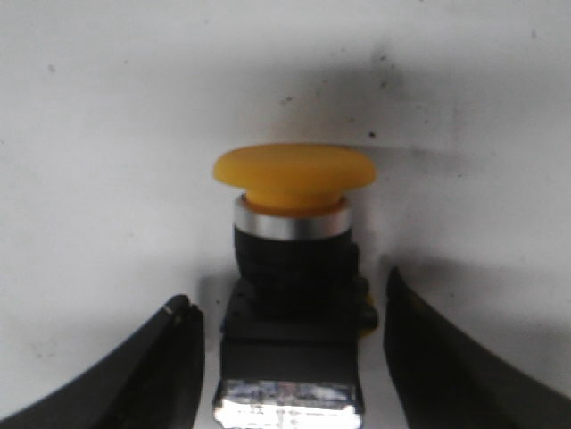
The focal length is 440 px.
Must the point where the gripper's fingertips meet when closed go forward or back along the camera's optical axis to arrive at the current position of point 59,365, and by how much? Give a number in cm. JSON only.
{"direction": "forward", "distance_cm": 2.2}

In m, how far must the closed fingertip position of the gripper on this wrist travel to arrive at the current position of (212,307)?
0.029

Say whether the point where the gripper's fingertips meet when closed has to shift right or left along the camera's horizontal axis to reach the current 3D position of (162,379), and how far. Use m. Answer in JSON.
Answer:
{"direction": "left", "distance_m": 0.026}

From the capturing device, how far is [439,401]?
0.078 m

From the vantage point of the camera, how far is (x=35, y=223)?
5.16 inches

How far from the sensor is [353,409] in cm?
10.6

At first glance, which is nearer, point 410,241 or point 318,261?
point 318,261

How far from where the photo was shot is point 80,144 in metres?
0.126

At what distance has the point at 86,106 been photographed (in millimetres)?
124

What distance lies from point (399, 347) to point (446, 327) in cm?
1.5

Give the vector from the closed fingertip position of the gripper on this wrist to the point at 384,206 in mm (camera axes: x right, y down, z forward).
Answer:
(26, -31, 7)

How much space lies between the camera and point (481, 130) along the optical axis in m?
0.118

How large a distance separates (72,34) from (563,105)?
13.2 centimetres

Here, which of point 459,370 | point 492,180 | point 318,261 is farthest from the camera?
point 492,180

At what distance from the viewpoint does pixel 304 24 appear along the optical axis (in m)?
0.116

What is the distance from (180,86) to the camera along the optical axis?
12.1 centimetres

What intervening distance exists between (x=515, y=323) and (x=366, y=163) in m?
0.067

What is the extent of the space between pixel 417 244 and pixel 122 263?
3.40 inches

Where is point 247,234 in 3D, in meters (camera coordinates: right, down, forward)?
(-0.008, 0.007, 0.102)

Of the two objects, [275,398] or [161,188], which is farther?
[161,188]

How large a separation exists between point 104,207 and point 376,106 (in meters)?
0.082

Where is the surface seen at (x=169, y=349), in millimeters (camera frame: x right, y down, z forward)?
(-23, 29, 89)

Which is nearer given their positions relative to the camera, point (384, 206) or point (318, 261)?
point (318, 261)

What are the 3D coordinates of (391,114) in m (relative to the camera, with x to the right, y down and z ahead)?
(0.029, -0.024, 0.119)

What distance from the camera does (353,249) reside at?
0.110 meters

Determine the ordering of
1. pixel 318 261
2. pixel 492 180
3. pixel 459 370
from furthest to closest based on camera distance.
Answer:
pixel 492 180 → pixel 318 261 → pixel 459 370

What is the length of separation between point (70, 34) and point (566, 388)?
0.568 feet
